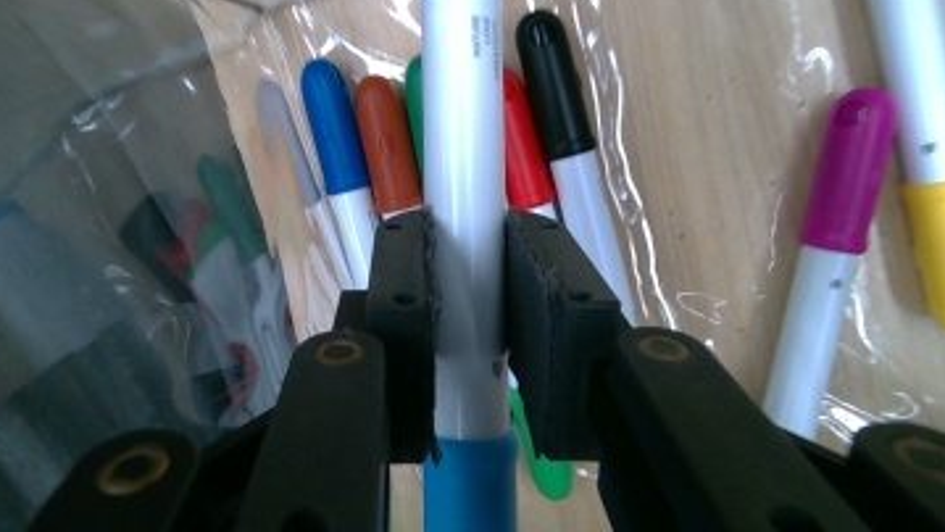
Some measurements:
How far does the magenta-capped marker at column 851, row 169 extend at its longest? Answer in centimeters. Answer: I make the magenta-capped marker at column 851, row 169 about 4.6 centimeters.
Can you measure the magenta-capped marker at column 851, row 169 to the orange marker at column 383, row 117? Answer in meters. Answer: My estimate is 0.139 meters.
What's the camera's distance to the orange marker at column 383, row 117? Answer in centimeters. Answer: Approximately 18.9 centimeters.
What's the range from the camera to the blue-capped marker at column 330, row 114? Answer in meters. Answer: It's 0.192 meters away.
